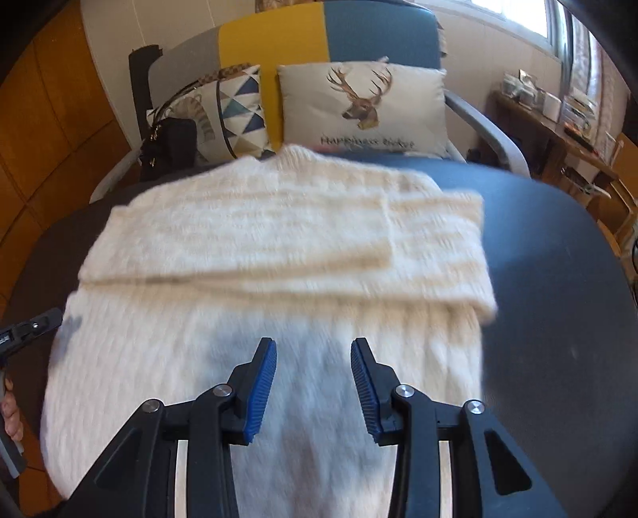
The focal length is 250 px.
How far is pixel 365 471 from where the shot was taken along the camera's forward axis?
110mm

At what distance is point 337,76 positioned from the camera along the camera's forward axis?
1.675ft

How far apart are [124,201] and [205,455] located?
0.535 meters

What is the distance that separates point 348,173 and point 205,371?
24.5 cm

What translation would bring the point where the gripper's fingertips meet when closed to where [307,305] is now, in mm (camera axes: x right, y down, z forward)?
(-6, -18, 49)

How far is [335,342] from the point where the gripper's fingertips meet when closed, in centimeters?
3.4

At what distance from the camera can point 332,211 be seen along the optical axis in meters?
0.212

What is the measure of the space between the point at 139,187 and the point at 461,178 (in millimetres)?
589

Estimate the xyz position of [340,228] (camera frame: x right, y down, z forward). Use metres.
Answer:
(0.022, -0.042, 0.199)

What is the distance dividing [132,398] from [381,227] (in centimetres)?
25.2

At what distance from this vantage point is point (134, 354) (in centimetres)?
16.7

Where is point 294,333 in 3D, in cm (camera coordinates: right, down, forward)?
(-1.4, 3.7, 16.8)

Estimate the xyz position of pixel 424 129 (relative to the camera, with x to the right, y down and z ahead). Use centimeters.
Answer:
(31.6, -43.1, 56.0)

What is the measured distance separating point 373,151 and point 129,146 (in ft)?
4.657

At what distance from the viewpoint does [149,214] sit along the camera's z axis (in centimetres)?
26.0

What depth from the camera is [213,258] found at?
0.194 metres

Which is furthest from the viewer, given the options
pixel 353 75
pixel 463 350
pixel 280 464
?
pixel 353 75

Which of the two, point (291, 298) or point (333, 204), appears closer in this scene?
point (291, 298)

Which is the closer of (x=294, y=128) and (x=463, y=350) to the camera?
(x=463, y=350)

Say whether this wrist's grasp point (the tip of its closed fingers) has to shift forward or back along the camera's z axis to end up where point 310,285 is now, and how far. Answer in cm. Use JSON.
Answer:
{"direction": "forward", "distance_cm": 5.0}

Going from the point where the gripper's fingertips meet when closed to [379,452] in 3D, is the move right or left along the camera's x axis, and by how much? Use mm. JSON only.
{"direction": "right", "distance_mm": 37}

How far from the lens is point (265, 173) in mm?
289

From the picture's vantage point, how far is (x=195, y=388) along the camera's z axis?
149mm

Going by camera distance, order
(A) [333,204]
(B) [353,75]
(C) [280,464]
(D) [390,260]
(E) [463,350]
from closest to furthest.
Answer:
(C) [280,464]
(E) [463,350]
(D) [390,260]
(A) [333,204]
(B) [353,75]

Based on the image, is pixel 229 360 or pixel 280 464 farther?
pixel 229 360

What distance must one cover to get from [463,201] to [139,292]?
335 millimetres

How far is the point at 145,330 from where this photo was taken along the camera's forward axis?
0.589ft
